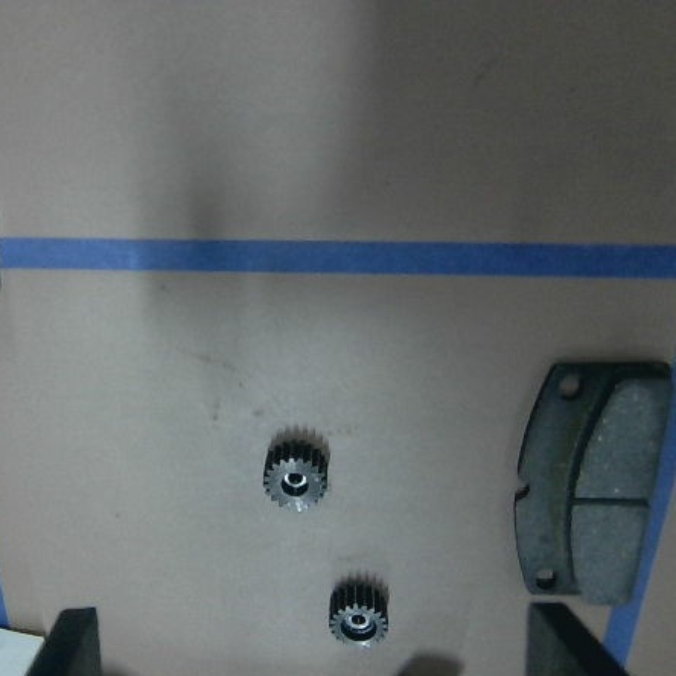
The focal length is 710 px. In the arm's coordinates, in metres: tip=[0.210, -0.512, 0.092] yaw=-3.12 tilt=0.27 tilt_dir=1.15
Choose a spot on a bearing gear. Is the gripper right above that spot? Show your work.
Bearing gear: pixel (360, 605)
Going straight down, the gripper lands at: (320, 446)
Error right in the picture: about 0.015 m
Error up in the picture: about -0.062 m
Picture right, in the arm's axes = (cos(yaw), sin(yaw)) = (cos(-3.12), sin(-3.12)) = (-1.000, -0.022)
Picture up, in the arm's axes = (-sin(yaw), cos(yaw)) = (0.022, -1.000)
Move = error right * picture right + error up * picture up = 0.015 * (-1.000, -0.022) + (-0.062) * (0.022, -1.000) = (-0.016, 0.062) m
Goal = tip + move = (0.210, -0.512) + (-0.016, 0.062) = (0.194, -0.450) m
Distance to move = sqrt((-0.016)^2 + 0.062^2) = 0.064 m
Lined up (within 0.02 m)? 0.064 >= 0.02, so no
